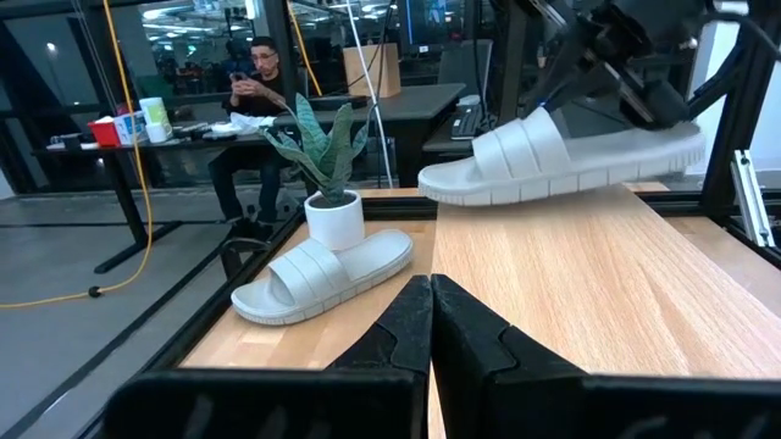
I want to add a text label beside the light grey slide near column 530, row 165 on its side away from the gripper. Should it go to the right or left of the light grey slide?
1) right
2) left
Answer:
1) right
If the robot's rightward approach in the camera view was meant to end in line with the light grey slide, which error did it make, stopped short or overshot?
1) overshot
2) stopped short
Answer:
2) stopped short
